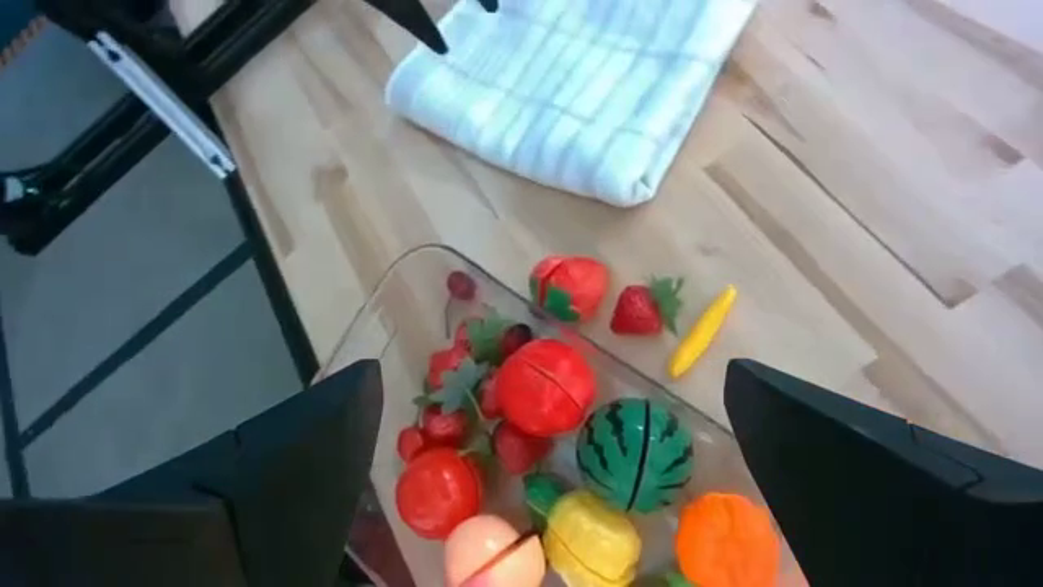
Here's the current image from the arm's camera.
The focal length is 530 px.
**Question:** Reading the picture upward from its lower edge, which comes last, the red half fruit at column 567, row 286 or the small watermelon at column 638, row 454?
**Answer:** the red half fruit

**Question:** What sign is the yellow pepper at column 703, row 328's horizontal offset from centre if rightward counts as positive, positive or negative?
**Answer:** positive

